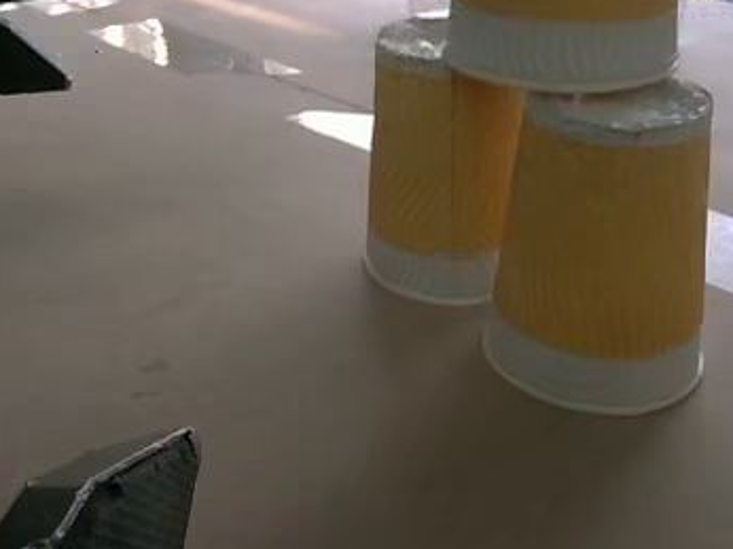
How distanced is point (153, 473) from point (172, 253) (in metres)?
0.268

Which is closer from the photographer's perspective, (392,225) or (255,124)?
(392,225)

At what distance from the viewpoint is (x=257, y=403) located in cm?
25.9

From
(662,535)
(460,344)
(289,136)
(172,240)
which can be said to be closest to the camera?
(662,535)

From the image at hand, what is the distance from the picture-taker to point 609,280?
0.241 meters

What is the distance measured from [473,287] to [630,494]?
111 mm

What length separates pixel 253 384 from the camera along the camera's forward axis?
10.55 inches

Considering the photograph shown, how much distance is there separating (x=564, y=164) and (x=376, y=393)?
0.089 m

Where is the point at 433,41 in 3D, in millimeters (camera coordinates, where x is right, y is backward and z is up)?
(23, -295, 79)

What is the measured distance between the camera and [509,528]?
0.208 metres

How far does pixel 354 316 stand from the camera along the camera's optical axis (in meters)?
0.301

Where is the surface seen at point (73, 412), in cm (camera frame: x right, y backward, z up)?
(-8.9, -25.8, -4.3)

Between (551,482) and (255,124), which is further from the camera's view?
(255,124)

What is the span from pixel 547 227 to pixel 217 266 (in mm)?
146

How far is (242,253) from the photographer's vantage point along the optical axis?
0.346 meters

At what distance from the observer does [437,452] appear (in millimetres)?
235

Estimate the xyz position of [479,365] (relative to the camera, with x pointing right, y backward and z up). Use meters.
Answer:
(0.037, -0.272, -0.030)

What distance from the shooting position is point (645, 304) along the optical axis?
0.786ft

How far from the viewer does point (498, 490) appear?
22.1cm

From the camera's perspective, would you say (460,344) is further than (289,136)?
No

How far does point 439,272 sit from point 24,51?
0.613 feet

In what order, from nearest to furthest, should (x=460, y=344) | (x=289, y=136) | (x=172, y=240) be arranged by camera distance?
(x=460, y=344) → (x=172, y=240) → (x=289, y=136)

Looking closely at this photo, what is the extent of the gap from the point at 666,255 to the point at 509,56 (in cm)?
7.1
